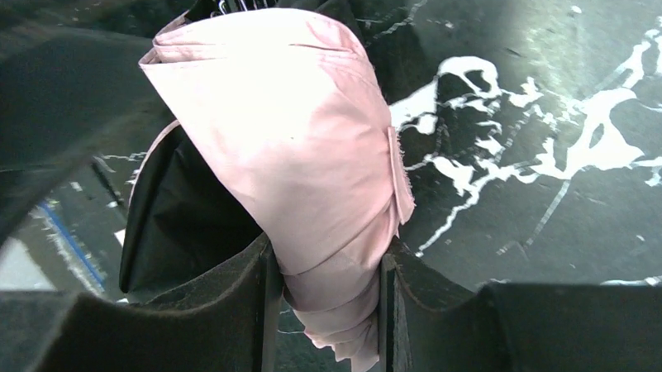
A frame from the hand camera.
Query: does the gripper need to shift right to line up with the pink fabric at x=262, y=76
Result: No
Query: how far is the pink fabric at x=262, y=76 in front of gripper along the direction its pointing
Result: That'd be 0.2 inches.
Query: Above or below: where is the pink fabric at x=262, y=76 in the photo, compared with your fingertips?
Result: The pink fabric at x=262, y=76 appears above the fingertips in the photo.
